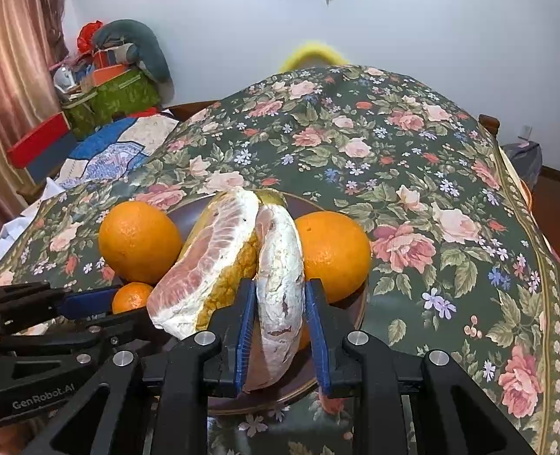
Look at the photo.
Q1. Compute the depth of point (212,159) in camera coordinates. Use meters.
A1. approx. 0.345 meters

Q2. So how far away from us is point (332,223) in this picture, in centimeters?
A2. approx. 15.8 centimeters

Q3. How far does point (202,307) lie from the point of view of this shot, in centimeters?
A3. approx. 12.4 centimeters

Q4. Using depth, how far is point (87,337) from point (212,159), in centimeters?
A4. approx. 28.6 centimeters

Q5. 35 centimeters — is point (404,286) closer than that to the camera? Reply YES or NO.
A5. YES

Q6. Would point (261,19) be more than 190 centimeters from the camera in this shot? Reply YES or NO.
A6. NO

